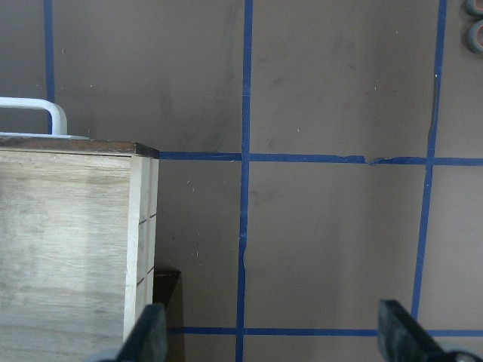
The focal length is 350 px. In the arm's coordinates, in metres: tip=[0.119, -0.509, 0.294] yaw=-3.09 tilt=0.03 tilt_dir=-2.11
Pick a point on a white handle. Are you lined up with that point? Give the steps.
White handle: pixel (7, 102)
Going straight down, the gripper lands at: (250, 209)
Error right in the picture: about -0.207 m
Error up in the picture: about 0.121 m
Picture right, in the arm's axes = (cos(yaw), sin(yaw)) = (cos(-3.09), sin(-3.09)) = (-0.999, -0.052)
Picture up, in the arm's axes = (-sin(yaw), cos(yaw)) = (0.052, -0.999)
Move = error right * picture right + error up * picture up = -0.207 * (-0.999, -0.052) + 0.121 * (0.052, -0.999) = (0.213, -0.110) m
New position = tip + move = (0.119, -0.509) + (0.213, -0.110) = (0.332, -0.619) m
Length of the move = sqrt(0.213^2 + (-0.110)^2) = 0.240 m
Lined up (within 0.02 m)? 0.240 >= 0.02, so no
